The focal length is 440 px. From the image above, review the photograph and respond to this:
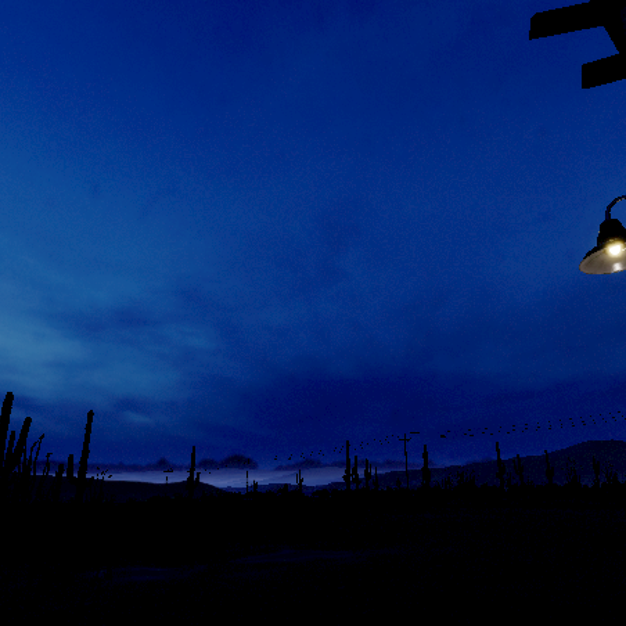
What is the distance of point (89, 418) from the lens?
1591 inches

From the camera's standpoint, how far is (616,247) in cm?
301

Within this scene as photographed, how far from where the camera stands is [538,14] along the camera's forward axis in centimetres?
261

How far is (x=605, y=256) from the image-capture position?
10.3 ft

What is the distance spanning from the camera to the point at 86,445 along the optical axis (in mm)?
39509
